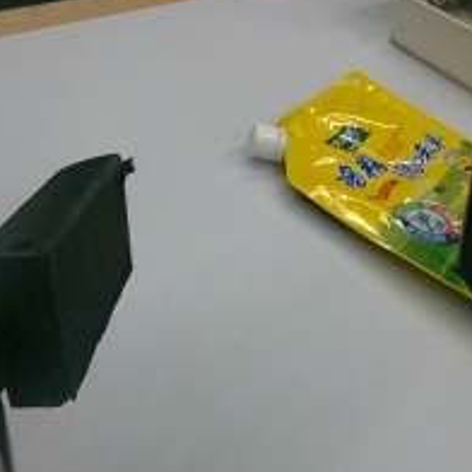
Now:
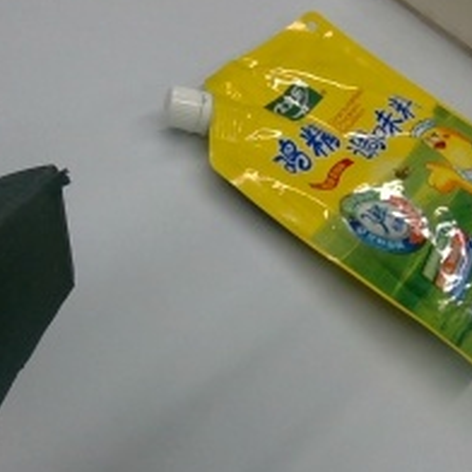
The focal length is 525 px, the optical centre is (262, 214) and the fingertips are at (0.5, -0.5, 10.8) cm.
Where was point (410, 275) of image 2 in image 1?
[452, 261]
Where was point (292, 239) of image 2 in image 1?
[356, 237]
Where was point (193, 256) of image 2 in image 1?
[280, 249]
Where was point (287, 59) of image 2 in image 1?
[339, 106]
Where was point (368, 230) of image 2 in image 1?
[417, 229]
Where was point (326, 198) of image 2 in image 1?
[381, 206]
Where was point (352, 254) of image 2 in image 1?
[406, 245]
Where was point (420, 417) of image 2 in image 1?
[471, 368]
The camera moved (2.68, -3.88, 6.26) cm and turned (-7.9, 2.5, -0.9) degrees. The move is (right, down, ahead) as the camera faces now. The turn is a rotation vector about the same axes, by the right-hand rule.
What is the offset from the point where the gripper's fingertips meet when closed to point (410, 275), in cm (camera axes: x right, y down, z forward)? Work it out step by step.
Match in image 1: (452, 261)
Lens distortion: small
With the camera's turn undone = (452, 261) rotated by (7.9, -2.5, 0.9) degrees = (426, 191)
Parallax in y = 191 - 275 = -84 px
Pixels from centre = 191 - 214 = -23 px
Depth = (focal length * move down - pixels from centre * move ahead) / parallax = (525 * (-3.88) - (-23) * 6.26) / (-84) = (-2037 - (-143.98)) / (-84) = -1893.02 / (-84) = 22.5 cm
Right of the camera = (x - centre x) * depth / focal length = (410 - 262) * 22.5 / 525 = 6.3 cm
Down from the camera = (y - centre y) * depth / focal length = (275 - 214) * 22.5 / 525 = 2.6 cm
From the fingertips = (right, down, depth) - fingertips = (6.3, 2.6, 22.5) - (0.5, -0.5, 10.8) = (5.8, 3.1, 11.7) cm
Between the fingers? no
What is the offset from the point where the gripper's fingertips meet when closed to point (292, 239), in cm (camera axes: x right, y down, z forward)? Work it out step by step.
Match in image 1: (356, 237)
Lens distortion: small
With the camera's turn undone = (356, 237) rotated by (7.9, -2.5, 0.9) degrees = (333, 166)
Parallax in y = 166 - 239 = -73 px
Pixels from centre = 166 - 214 = -48 px
Depth = (focal length * move down - pixels from centre * move ahead) / parallax = (525 * (-3.88) - (-48) * 6.26) / (-73) = (-2037 - (-300.48)) / (-73) = -1736.52 / (-73) = 23.8 cm
Right of the camera = (x - centre x) * depth / focal length = (292 - 262) * 23.8 / 525 = 1.4 cm
Down from the camera = (y - centre y) * depth / focal length = (239 - 214) * 23.8 / 525 = 1.1 cm
From the fingertips = (right, down, depth) - fingertips = (1.4, 1.1, 23.8) - (0.5, -0.5, 10.8) = (0.9, 1.6, 13.0) cm
Between the fingers? no
